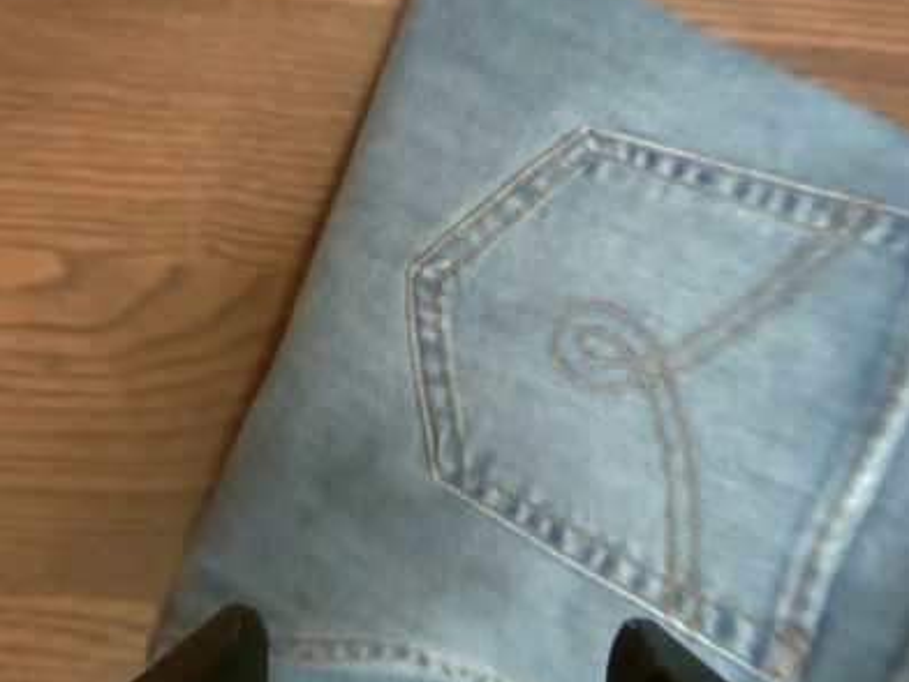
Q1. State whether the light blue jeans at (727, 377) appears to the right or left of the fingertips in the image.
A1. right

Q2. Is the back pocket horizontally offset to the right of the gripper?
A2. yes

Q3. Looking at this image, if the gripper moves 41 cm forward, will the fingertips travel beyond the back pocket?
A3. yes

